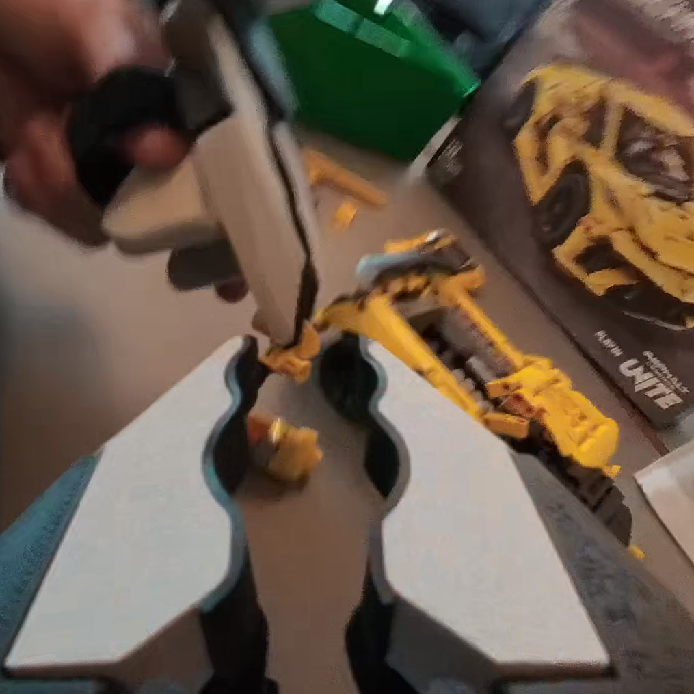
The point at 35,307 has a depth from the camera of 254 millimeters.
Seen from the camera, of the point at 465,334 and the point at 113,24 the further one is the point at 465,334.
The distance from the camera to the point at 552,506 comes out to 84 millimeters.
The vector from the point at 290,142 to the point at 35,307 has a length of 141 millimeters.
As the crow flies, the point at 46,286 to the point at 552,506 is 262 millimeters.
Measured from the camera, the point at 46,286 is 267 millimeters away.
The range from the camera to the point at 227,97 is 162 millimeters.
